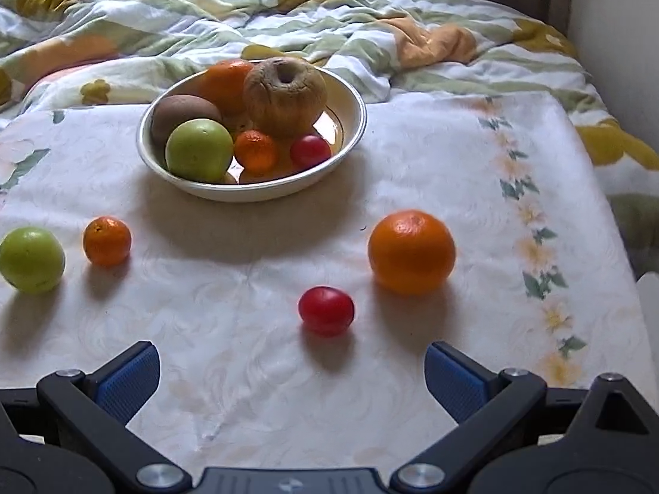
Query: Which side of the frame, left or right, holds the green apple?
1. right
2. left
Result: 2.
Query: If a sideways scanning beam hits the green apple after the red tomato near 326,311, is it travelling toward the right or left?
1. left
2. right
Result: 1.
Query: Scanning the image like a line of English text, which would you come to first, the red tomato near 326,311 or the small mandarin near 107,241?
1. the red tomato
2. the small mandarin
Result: 2.
